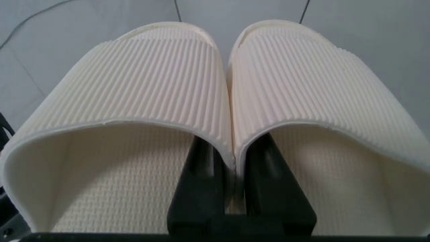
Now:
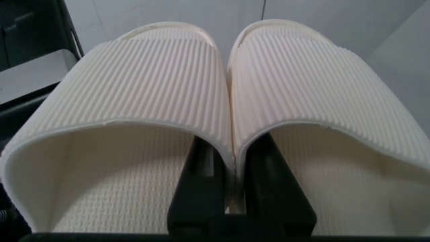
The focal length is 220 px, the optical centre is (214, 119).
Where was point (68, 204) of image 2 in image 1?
moved
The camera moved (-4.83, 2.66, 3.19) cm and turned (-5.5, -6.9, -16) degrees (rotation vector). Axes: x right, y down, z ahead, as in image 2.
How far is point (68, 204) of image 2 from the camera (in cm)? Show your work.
In image 1: it moved, so can't triangulate
Depth by eye ≈ 11.4 cm
